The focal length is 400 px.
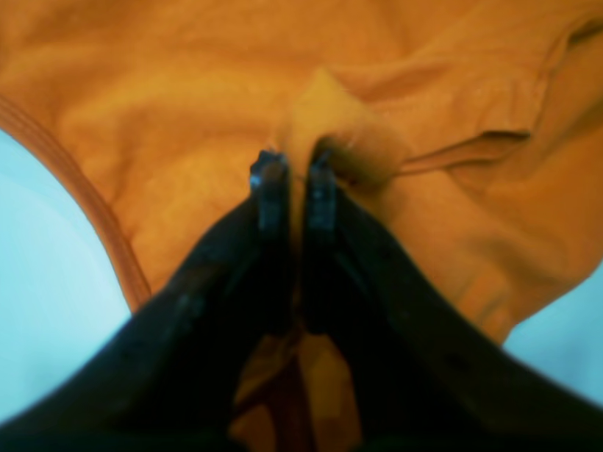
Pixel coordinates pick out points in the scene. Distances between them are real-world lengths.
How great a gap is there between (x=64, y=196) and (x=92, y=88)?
40 millimetres

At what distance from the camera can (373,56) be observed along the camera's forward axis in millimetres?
138

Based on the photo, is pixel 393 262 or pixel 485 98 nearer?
pixel 393 262

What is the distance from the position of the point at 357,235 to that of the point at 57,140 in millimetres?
107

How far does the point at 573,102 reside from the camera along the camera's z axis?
135 millimetres

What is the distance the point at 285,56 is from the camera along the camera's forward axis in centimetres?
13.7

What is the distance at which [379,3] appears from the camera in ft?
0.453

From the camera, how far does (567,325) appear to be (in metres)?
0.154

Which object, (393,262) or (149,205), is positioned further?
(149,205)

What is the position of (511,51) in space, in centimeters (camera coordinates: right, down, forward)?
(7.0, -5.9, 13.2)

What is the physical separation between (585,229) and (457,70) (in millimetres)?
70

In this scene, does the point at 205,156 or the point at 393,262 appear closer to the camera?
the point at 393,262

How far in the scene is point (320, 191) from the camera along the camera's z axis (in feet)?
0.286

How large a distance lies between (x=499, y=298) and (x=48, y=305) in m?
0.159

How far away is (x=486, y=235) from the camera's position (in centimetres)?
13.0

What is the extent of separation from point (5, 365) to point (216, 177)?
105 mm

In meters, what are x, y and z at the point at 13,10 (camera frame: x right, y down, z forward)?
(-0.094, -0.070, 0.127)

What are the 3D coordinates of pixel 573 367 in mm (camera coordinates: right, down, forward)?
(105, 55, 154)

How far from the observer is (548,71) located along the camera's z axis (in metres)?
0.130

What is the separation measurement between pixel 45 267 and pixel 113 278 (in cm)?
2.5

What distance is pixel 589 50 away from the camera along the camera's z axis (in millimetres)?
136
